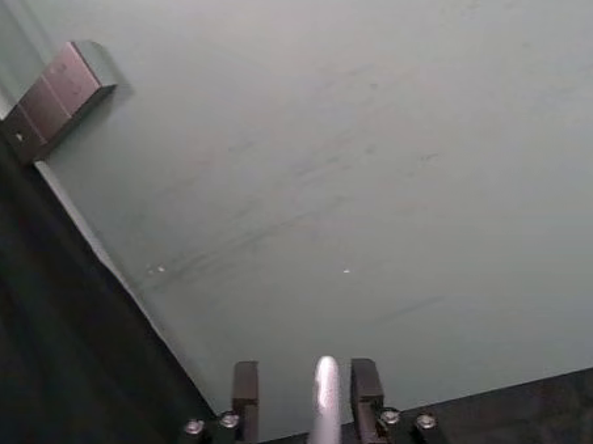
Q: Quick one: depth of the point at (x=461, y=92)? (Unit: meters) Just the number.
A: 0.622
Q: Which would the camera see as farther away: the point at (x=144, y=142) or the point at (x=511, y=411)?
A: point at (x=144, y=142)
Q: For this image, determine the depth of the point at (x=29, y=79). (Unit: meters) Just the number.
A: 0.864
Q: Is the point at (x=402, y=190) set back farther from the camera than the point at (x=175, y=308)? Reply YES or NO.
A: NO
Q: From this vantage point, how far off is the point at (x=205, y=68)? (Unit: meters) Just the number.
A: 0.735
